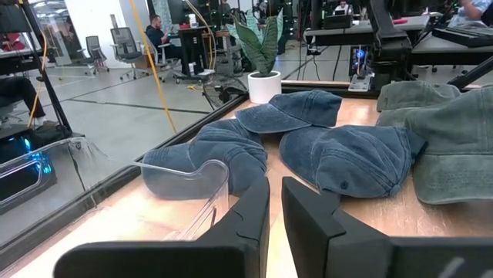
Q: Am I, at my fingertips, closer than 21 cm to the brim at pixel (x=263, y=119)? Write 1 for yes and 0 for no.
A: 0
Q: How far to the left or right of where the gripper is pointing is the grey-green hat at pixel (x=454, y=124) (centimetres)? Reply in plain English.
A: 26 cm right, roughly.
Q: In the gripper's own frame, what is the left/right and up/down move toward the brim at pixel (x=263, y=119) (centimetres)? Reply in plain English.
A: The sideways and vertical offset from the gripper's axis to the brim at pixel (x=263, y=119) is 2 cm right and 6 cm down.
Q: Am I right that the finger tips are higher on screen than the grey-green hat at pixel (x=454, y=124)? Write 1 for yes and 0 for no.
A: 0.
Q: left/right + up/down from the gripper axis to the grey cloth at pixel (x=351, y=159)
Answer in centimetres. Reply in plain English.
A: Move the gripper 12 cm right and 7 cm down.
